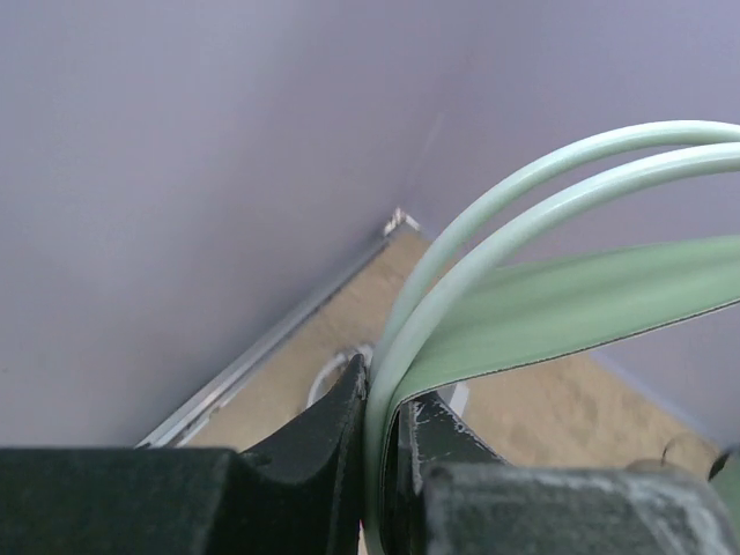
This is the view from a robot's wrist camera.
Of pixel (x=670, y=26) and pixel (x=356, y=271), the shallower in depth is pixel (x=670, y=26).
Relative to the camera, pixel (x=671, y=340) sits at a depth of 76.9 centimetres.
In this image, the depth of pixel (x=552, y=441) is roughly 70.6 centimetres.
Comparing pixel (x=124, y=353) and pixel (x=298, y=449), the more distant object is pixel (x=124, y=353).
In the real scene, pixel (x=671, y=340) and pixel (x=184, y=212) are separated by 75.6 centimetres, point to point.
The 3D distance between pixel (x=670, y=26) and pixel (x=356, y=271) comes to 54.2 centimetres.
Pixel (x=184, y=212) sits 38.5 centimetres from the camera.
